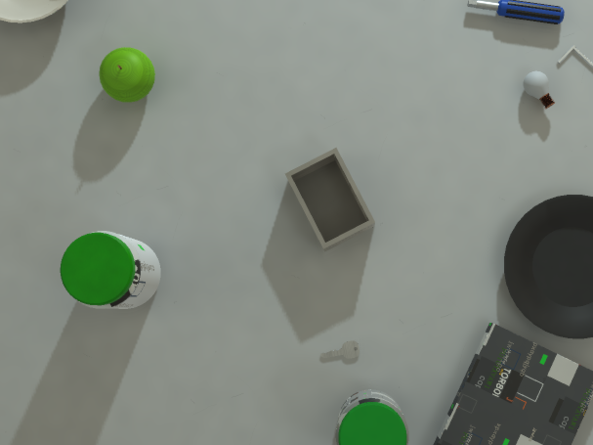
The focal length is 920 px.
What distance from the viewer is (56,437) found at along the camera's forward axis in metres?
1.088

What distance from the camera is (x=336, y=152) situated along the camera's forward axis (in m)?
1.049

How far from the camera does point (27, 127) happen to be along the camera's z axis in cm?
112.7

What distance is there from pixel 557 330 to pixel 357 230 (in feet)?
0.845

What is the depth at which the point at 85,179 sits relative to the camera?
111.6 cm

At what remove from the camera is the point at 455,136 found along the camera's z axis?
109.2 cm

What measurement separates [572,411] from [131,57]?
2.120 ft

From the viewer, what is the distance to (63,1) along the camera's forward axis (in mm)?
1093

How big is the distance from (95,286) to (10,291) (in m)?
0.190

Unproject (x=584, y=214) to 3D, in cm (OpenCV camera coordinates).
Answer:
(33.7, -0.9, 106.1)

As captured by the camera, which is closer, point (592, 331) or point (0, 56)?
point (592, 331)

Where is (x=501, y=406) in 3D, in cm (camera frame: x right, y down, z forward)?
(23.2, 20.8, 103.3)

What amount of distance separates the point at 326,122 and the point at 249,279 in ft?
0.683

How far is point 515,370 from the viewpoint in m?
1.036

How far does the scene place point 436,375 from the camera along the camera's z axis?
1.066 metres
